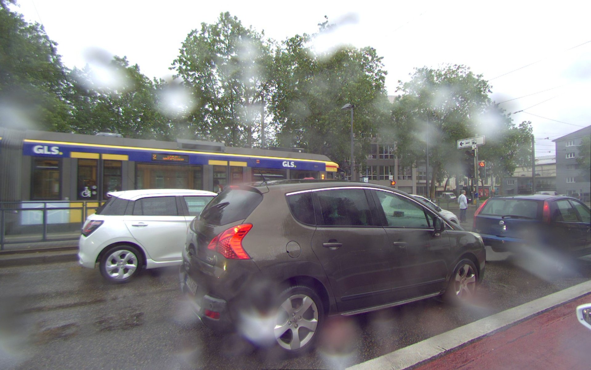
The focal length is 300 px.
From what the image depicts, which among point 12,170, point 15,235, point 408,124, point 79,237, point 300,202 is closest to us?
point 300,202

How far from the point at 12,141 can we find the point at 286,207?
398 inches

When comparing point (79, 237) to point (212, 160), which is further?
point (212, 160)

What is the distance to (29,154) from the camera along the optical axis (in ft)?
29.2

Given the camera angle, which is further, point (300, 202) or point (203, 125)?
point (203, 125)

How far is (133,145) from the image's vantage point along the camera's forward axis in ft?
33.7

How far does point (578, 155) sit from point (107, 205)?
3292 inches

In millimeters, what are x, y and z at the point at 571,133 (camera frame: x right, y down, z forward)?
(65267, -12272, 72317)

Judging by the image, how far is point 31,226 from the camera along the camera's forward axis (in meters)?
8.85

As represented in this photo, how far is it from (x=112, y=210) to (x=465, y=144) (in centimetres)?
1677

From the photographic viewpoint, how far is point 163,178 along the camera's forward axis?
10686 millimetres

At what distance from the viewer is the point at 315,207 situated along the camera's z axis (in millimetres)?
3072

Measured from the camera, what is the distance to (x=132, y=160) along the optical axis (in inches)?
402

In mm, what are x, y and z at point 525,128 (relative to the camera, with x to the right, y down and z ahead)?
(51751, -12769, 68837)

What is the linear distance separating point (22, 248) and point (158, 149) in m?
5.04

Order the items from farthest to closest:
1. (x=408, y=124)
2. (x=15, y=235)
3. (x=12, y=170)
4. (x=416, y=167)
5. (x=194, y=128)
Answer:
(x=416, y=167)
(x=408, y=124)
(x=194, y=128)
(x=12, y=170)
(x=15, y=235)

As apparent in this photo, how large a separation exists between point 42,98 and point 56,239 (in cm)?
2634

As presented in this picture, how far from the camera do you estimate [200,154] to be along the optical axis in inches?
449

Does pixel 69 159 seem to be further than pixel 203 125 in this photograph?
No

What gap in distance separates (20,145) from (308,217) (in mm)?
10140

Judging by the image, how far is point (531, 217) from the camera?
5856 millimetres

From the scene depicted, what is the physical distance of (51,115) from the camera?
2540 centimetres

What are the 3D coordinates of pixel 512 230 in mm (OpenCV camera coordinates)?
(4253, 827, 6013)
